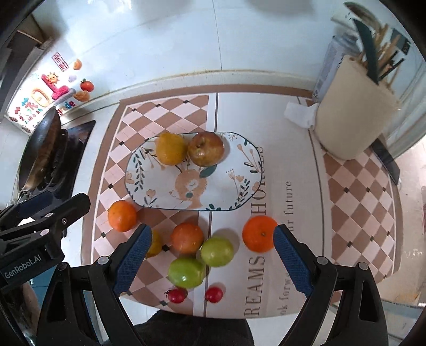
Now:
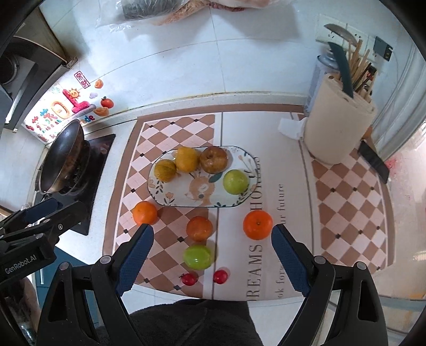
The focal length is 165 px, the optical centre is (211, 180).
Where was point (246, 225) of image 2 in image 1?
[246, 233]
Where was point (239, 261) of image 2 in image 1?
[237, 275]
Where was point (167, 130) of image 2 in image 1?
[152, 114]
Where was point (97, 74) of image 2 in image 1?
[75, 54]
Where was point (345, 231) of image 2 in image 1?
[357, 238]
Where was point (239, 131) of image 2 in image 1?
[238, 115]
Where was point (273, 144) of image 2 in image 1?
[279, 131]
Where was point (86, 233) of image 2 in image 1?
[65, 235]
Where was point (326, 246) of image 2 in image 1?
[337, 256]
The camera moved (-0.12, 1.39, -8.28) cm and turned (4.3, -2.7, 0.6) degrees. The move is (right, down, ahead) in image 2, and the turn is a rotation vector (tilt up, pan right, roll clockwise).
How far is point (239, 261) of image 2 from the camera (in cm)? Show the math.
In image 1: (237, 275)
Lens distortion: too large to triangulate
Estimated depth ≈ 32.2 cm
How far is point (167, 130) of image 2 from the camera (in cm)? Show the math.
In image 1: (152, 114)
Lens distortion: too large to triangulate
Estimated depth ≈ 50.6 cm
